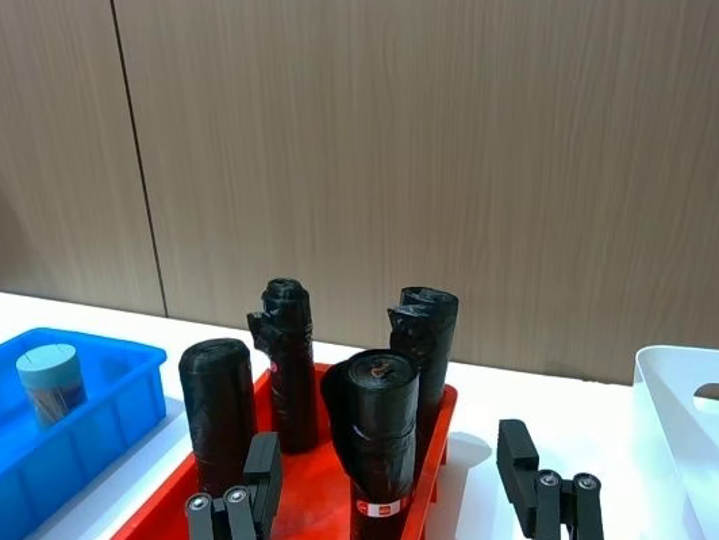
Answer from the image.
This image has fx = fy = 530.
Prompt: I'd like to know the distance between the surface at 42,111 and the surface at 577,213. Tell me briefly.
Response: Somewhere around 68.9 centimetres.

Prompt: What is the Euclidean distance between the surface at 0,322 and the surface at 638,205? Tell me briefly.
Response: Close to 84.1 centimetres.

Prompt: How far back from the lens is the surface at 177,385? Answer in a sentence.
Response: The camera is 61.4 centimetres from the surface at 177,385.

Prompt: What depth would a depth sensor at the camera report for the surface at 577,213? Tell me briefly.
Response: 53.9 centimetres or so.

